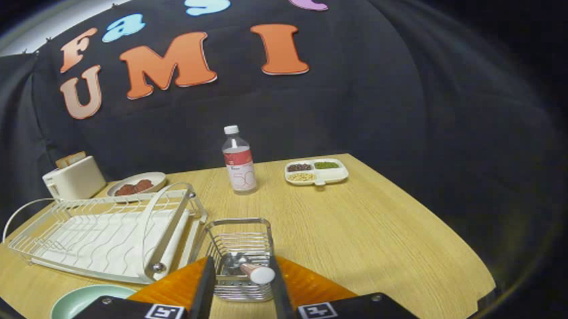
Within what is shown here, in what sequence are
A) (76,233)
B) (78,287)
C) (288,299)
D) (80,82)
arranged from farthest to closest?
(80,82) → (76,233) → (78,287) → (288,299)

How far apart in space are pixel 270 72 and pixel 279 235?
53.6 cm

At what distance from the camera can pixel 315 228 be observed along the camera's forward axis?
1.125 feet

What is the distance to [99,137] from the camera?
0.599 m

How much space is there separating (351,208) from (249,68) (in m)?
0.528

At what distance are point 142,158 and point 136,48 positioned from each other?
1.451 feet

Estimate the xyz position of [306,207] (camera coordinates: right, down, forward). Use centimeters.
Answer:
(4.6, 9.2, 41.0)

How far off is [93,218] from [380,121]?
39.93 inches

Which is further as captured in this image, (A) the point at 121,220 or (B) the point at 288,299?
(A) the point at 121,220

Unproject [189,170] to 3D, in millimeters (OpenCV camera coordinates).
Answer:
(-333, 35, 705)

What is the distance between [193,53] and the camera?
59.7 centimetres

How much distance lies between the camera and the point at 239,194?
0.481 m

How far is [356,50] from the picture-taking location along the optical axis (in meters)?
0.684

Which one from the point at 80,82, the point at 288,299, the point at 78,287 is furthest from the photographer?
the point at 80,82

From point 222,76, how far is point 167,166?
0.383 m

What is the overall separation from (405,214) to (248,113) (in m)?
0.556

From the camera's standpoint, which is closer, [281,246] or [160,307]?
[160,307]

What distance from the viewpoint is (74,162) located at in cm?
43.7

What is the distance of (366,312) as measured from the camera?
0.067 metres

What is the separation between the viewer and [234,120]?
0.693m

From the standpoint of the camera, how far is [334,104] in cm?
73.5

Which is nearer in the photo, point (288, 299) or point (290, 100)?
point (288, 299)

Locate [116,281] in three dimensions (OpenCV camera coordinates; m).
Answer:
(-0.242, 0.175, 0.198)
